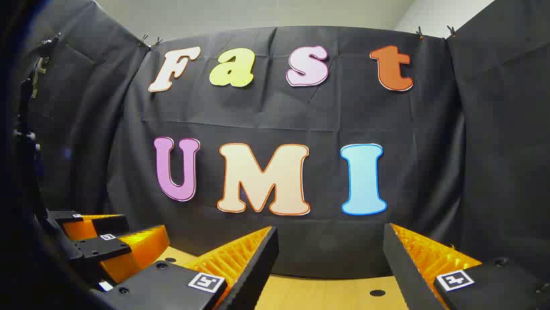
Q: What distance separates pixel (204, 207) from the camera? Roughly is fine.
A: 0.85 m
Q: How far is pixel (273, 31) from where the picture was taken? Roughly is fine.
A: 0.98 m
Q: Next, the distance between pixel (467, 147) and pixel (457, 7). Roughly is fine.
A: 1.17 m
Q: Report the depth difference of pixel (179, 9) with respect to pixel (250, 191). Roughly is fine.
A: 1.20 m
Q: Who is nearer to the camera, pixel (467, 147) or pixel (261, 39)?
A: pixel (467, 147)
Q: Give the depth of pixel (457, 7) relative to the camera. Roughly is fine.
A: 0.69 m
